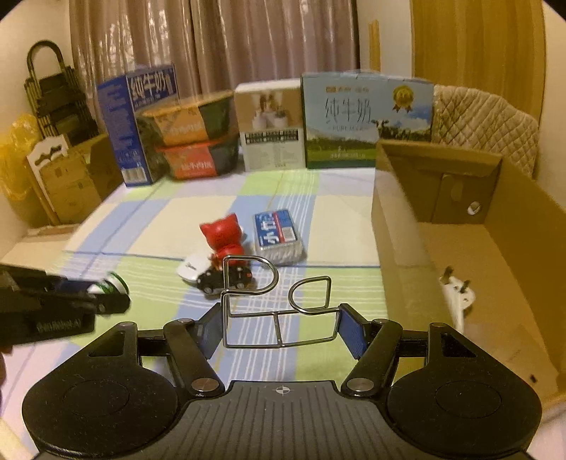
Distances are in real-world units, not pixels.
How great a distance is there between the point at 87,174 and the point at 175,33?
3.037ft

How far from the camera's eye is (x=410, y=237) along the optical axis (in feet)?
0.565

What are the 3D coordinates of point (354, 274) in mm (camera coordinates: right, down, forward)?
(86, 35, 305)

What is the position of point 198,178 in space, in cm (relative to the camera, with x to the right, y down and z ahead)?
(-18.4, -14.6, 54.9)

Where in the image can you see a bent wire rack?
[278,330]

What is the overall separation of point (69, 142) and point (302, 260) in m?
1.619

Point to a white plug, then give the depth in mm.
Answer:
(456, 293), 209 mm

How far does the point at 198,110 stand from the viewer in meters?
0.425

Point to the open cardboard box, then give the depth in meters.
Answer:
[399,226], 0.204 meters

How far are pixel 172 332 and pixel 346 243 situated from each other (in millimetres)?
294

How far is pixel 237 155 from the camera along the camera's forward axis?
21.81 inches

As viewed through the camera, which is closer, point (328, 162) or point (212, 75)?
point (328, 162)

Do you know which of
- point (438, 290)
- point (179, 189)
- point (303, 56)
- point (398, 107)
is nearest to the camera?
point (438, 290)

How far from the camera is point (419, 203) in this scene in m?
0.343

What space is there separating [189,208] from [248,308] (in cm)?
25.8

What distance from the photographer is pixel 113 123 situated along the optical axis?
454 millimetres

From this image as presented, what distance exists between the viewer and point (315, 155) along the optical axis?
50.8 centimetres

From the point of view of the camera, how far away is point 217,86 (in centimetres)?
121.4

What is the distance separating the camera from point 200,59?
1097mm

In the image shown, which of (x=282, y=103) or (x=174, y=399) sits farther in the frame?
(x=282, y=103)
